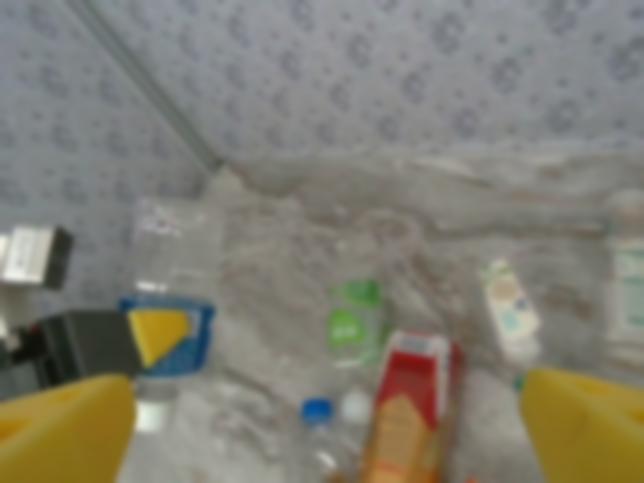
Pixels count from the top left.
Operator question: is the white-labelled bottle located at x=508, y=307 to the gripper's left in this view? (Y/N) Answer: N.
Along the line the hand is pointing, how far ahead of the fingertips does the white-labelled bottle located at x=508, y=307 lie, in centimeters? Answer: 21.2
